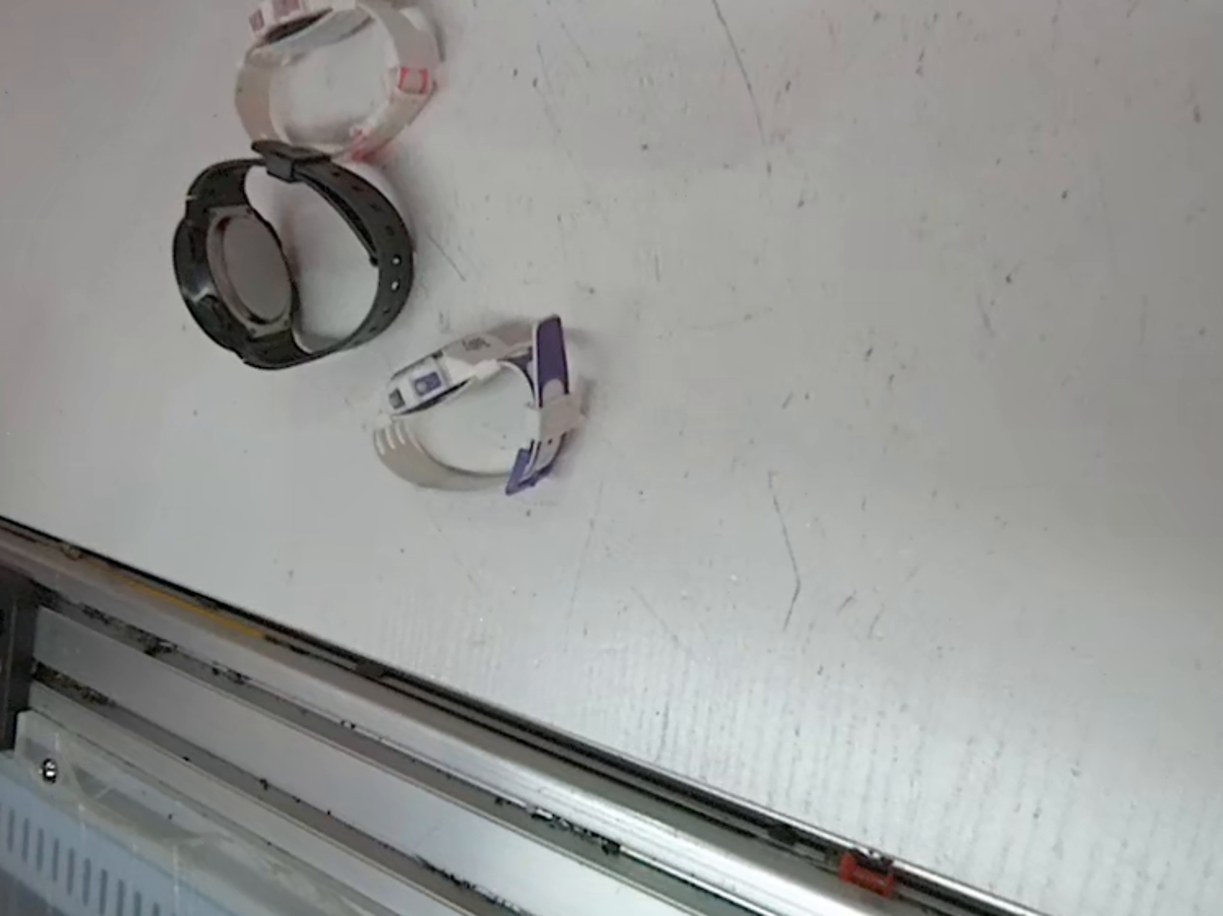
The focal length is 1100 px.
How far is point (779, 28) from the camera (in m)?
0.274
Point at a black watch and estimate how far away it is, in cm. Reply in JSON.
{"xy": [235, 279], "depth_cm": 34.1}
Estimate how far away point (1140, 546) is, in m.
0.233
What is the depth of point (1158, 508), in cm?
23.1
